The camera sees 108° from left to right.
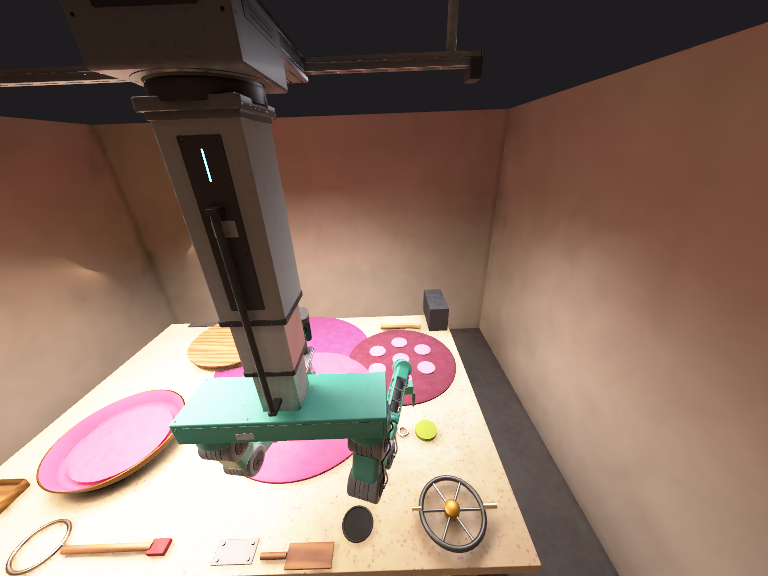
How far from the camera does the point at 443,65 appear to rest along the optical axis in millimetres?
928

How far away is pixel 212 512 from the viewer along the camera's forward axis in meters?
1.238

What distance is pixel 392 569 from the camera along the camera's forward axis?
1049 mm

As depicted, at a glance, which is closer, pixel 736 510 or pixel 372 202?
pixel 736 510

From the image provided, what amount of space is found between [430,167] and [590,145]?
1.488 meters

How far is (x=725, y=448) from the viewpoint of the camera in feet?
3.420

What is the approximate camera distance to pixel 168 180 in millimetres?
2901

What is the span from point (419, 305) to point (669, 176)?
260.8cm

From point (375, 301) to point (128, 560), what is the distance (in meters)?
2.770

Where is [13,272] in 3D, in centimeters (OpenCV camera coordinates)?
(-275.1, -11.5, 207.2)

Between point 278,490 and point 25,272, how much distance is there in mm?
2631

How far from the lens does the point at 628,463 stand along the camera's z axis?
147.1 cm

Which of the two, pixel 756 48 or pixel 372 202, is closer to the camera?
pixel 756 48

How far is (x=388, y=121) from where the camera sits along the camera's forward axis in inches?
106.13

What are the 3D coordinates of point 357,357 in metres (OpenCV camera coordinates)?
(-0.201, 0.526, 2.113)

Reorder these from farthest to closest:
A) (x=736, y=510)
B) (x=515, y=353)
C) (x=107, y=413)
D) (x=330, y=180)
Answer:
(x=330, y=180) > (x=515, y=353) > (x=107, y=413) > (x=736, y=510)

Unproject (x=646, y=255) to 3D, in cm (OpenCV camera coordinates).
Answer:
(124.8, -15.5, 132.7)

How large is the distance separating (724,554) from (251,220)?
1.988 meters

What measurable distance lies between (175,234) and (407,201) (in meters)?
2.631

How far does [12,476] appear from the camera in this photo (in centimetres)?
141.3

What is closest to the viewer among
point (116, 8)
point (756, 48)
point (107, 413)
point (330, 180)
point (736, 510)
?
point (116, 8)

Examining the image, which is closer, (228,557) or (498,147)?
(228,557)

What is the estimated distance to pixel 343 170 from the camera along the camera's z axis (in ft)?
9.453
